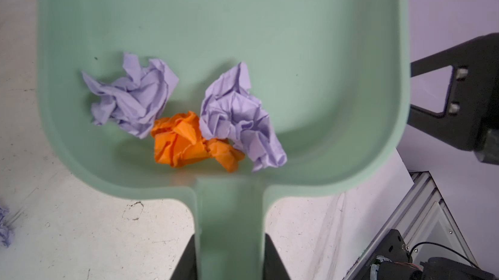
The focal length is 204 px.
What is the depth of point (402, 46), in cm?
7.8
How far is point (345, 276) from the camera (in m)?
0.352
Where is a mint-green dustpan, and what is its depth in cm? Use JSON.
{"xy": [229, 16], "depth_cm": 9.8}
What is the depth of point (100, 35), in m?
0.094
